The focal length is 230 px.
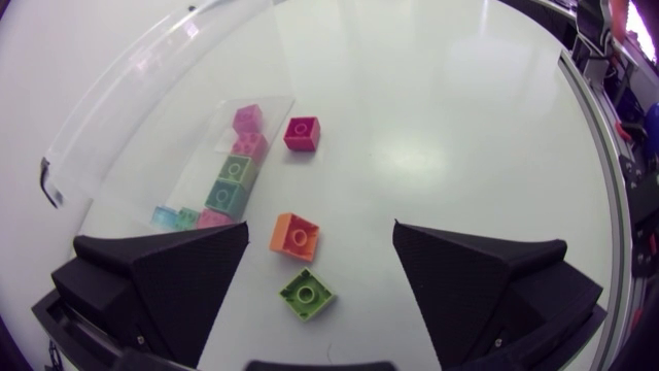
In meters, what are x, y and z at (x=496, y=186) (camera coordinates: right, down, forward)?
(0.192, 0.019, 0.200)

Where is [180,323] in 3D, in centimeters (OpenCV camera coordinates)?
(-3.9, 4.4, 4.6)

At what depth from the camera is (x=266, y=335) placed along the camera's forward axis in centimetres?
18.4

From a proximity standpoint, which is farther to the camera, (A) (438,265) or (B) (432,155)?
(B) (432,155)

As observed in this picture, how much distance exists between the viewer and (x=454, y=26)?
380 millimetres

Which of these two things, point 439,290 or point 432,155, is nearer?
point 439,290

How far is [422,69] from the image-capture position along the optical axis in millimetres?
315

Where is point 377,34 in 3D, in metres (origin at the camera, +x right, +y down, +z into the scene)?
(0.113, -0.263, 0.397)

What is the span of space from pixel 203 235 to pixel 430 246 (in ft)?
0.256

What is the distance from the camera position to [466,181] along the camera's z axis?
0.695 ft

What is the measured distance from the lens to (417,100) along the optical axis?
0.283m

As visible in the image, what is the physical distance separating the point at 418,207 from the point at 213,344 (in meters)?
0.267

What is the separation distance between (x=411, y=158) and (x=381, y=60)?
19.7cm

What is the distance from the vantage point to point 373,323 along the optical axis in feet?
0.565

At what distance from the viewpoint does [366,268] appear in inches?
7.80

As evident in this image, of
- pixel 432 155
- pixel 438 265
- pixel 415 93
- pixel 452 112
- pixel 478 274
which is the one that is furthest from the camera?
pixel 415 93

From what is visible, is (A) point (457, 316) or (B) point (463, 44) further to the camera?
(B) point (463, 44)

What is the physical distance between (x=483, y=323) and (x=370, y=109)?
10.93 inches

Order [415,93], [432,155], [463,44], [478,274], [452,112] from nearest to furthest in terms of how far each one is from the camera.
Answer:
[478,274], [432,155], [452,112], [415,93], [463,44]

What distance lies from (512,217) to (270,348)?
0.280 meters

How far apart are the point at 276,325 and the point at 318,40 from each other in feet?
1.551

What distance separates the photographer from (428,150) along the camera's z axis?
0.241 m

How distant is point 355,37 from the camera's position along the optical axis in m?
0.402
